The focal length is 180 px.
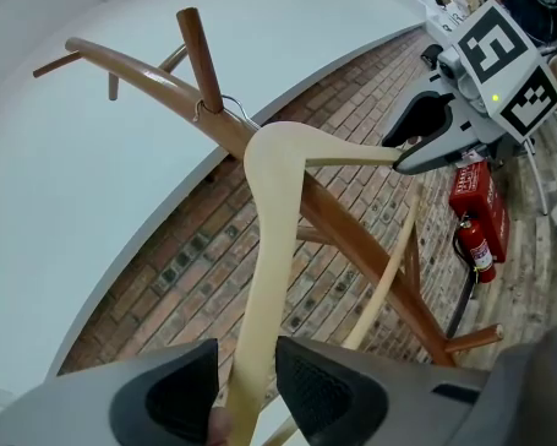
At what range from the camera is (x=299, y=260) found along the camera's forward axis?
0.60m

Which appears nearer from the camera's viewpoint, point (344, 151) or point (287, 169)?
point (287, 169)

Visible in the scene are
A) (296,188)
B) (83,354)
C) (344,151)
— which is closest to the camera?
(296,188)

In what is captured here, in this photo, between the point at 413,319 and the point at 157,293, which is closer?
the point at 413,319

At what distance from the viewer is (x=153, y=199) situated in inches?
15.68

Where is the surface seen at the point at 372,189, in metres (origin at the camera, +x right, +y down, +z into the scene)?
(0.382, -0.141, 0.738)

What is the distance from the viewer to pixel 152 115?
0.44 m

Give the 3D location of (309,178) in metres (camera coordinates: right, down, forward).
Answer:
(0.027, -0.039, 0.164)

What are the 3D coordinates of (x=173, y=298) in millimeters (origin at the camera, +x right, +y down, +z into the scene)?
(-324, 231, 481)

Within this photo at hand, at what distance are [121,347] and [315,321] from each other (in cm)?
68.5

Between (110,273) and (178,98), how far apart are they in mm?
478

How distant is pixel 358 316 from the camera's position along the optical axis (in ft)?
2.03

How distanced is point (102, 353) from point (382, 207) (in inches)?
47.82

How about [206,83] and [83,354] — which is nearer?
[206,83]

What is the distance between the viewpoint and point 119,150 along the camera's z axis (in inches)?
15.56

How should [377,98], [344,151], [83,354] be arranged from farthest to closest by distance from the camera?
[377,98] → [83,354] → [344,151]

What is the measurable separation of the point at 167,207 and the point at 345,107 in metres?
0.86

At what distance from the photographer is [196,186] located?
0.56 metres

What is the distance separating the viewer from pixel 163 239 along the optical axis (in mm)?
507

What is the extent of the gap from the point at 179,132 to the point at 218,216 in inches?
10.68

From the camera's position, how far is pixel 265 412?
0.44 metres

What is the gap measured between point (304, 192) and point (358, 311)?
25.18 inches

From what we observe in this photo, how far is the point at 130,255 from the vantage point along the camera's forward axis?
402 millimetres
